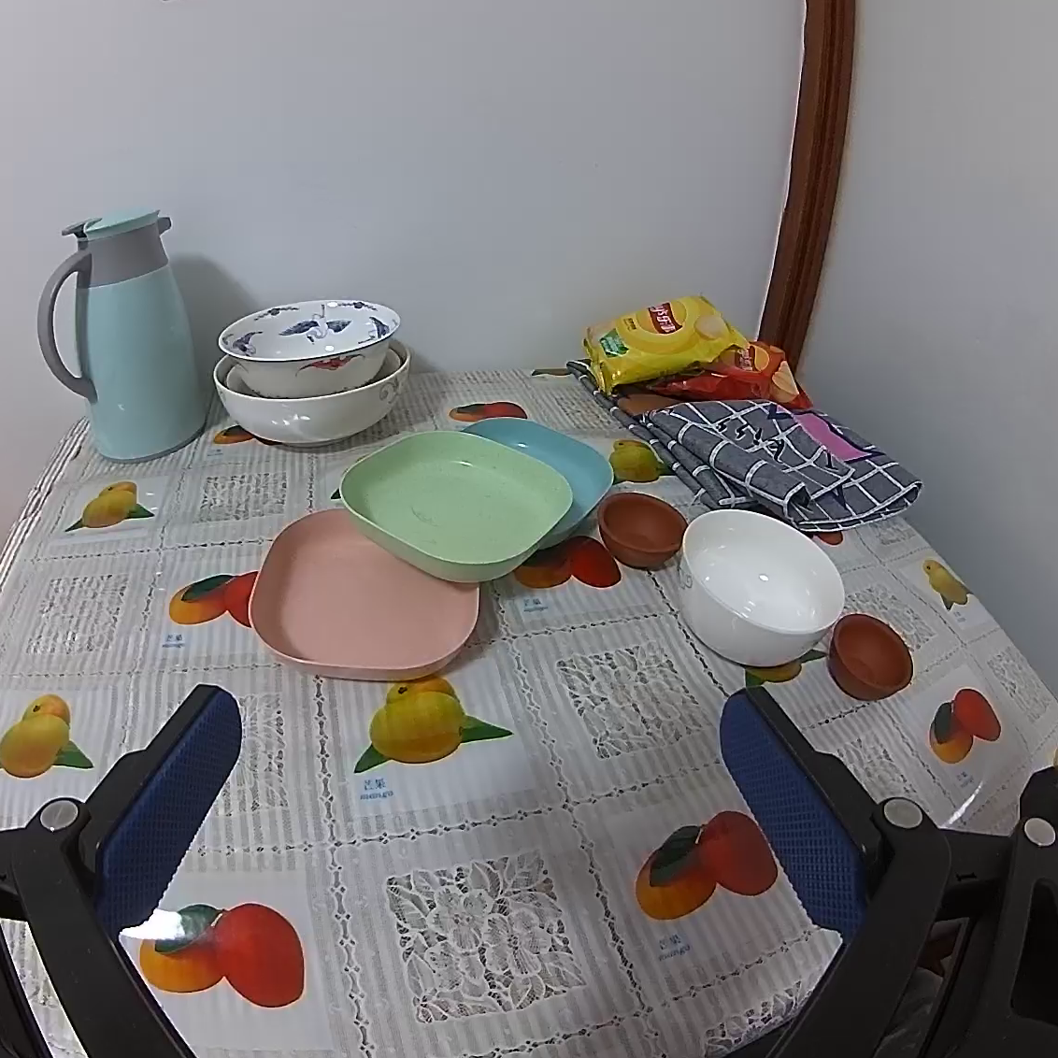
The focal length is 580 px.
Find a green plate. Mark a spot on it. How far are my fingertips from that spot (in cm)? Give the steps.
Where the fingertips would meet: at (481, 678), depth ~ 13.1 cm
Green plate: at (458, 514), depth ~ 40.9 cm
Forward = object depth - fingertip depth = 40.9 - 13.1 = 27.8 cm
Right of the fingertips ~ -1.7 cm
Down from the fingertips ~ -4.4 cm
Distance = sqrt(forward**2 + right**2 + down**2) = sqrt(27.8**2 + (-1.7)**2 + (-4.4)**2) = 28.2 cm
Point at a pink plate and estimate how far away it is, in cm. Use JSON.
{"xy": [365, 596], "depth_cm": 37.5}
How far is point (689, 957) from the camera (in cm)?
20.5
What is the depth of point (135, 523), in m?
0.422
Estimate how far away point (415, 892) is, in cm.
23.1
